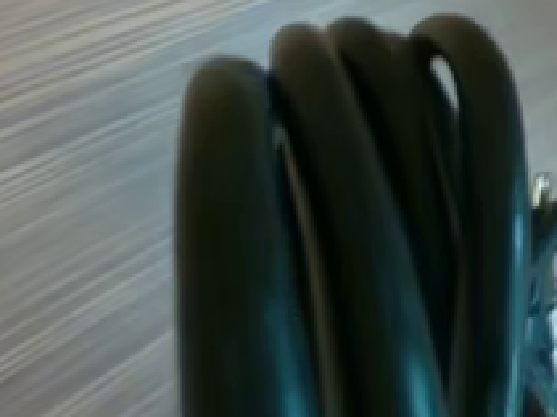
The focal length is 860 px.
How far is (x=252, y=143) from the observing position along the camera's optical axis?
7.4 cm

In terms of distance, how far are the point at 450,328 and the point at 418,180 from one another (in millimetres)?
14

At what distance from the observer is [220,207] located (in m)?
0.070

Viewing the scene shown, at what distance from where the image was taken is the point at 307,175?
0.247 feet

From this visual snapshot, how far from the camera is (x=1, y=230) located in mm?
258

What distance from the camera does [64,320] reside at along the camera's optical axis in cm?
26.4

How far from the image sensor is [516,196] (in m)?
0.080

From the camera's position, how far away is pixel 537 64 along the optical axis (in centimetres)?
38.7

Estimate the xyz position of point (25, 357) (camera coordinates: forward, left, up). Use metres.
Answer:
(0.257, 0.066, -0.039)

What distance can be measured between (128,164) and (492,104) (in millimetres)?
205

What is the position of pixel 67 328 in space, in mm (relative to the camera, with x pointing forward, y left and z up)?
(264, 57, -33)

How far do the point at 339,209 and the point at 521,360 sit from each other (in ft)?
0.071

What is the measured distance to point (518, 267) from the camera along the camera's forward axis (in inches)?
3.06

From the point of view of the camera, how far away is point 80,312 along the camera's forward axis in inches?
10.46

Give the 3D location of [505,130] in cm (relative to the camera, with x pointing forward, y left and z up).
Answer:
(8.3, -2.3, 0.8)

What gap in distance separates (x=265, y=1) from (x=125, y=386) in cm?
13.8
